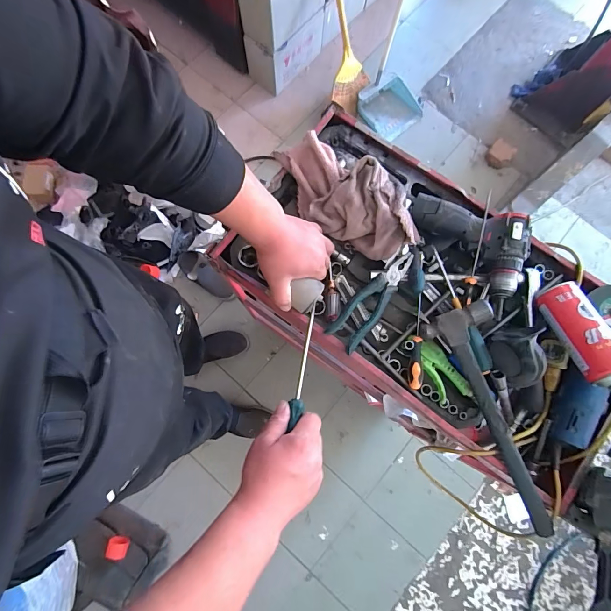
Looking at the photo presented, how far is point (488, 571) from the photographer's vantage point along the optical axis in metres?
1.225

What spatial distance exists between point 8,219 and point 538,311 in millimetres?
696

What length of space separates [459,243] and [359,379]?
1.384 feet

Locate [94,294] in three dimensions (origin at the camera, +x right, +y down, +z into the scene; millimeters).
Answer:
(-175, -9, 287)

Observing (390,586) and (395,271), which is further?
(390,586)

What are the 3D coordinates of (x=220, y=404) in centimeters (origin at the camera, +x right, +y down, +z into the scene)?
(-28.3, 32.8, 115.3)

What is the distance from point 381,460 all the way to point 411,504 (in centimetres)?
18.4

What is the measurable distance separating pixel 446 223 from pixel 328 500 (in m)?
1.126

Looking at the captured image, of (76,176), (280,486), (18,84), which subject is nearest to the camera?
(18,84)

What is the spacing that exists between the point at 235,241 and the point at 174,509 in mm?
1142

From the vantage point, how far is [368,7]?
166.6cm

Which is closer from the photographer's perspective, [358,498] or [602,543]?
[602,543]

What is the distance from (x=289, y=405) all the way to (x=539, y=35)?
2.190 m

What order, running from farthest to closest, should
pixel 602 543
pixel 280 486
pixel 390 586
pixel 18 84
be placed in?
1. pixel 390 586
2. pixel 602 543
3. pixel 280 486
4. pixel 18 84

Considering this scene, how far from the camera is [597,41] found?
1472 millimetres

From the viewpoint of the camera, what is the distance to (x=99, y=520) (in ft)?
4.057

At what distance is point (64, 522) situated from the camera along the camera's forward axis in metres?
0.268

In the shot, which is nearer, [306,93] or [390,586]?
[390,586]

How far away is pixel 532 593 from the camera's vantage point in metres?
1.212

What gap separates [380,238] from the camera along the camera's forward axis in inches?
23.23

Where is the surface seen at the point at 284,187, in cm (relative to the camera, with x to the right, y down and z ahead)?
(-3.9, -21.9, 64.0)

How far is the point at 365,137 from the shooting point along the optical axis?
662 millimetres

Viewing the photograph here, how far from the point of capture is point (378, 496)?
1278 millimetres
